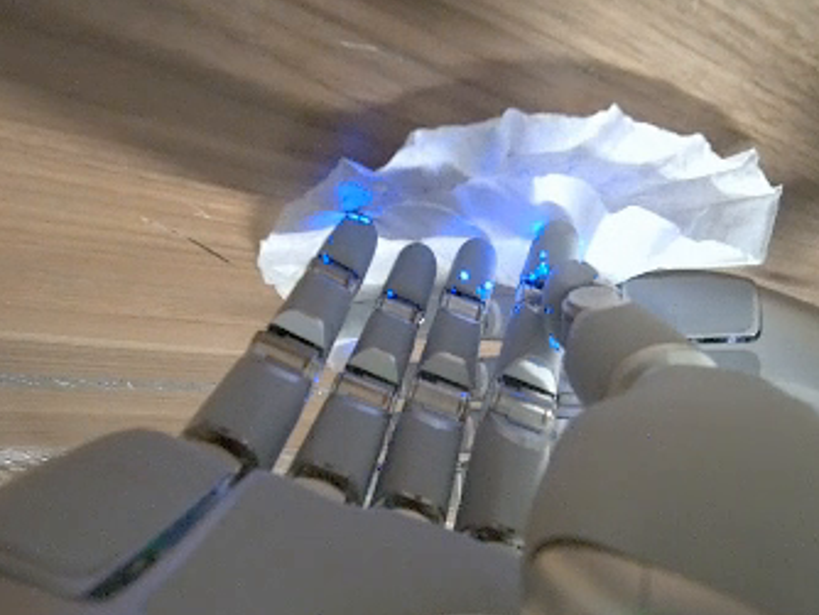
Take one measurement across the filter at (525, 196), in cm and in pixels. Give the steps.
Actual size ≈ 15.0 cm
Edges: (285, 207), (772, 185)
Size in the image = √((772 − 285)² + (207 − 185)²) = 487 px
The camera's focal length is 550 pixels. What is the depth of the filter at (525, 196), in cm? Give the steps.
Distance from the camera = focal length × actual size / size in the image = 550 × 15.0 / 487 = 16.9 cm
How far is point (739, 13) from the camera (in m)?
0.122
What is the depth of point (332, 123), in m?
0.147
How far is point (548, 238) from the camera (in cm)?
14.3
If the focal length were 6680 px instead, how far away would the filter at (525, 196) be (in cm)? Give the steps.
Distance from the camera = focal length × actual size / size in the image = 6680 × 15.0 / 487 = 205.7 cm
